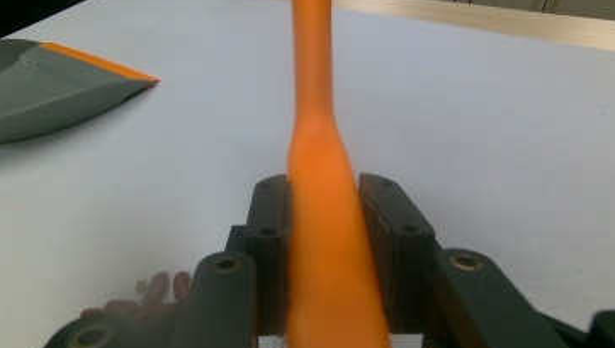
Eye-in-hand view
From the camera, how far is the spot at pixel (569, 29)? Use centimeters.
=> Approximately 35.1 cm.
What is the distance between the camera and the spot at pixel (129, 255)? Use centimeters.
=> Approximately 18.2 cm.
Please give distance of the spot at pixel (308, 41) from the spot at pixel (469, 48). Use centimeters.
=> Approximately 20.7 cm.
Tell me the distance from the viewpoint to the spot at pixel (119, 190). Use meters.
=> Approximately 0.217 m.
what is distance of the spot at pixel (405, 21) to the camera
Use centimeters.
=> Approximately 34.5 cm.
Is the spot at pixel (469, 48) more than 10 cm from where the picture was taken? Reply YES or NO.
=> YES.
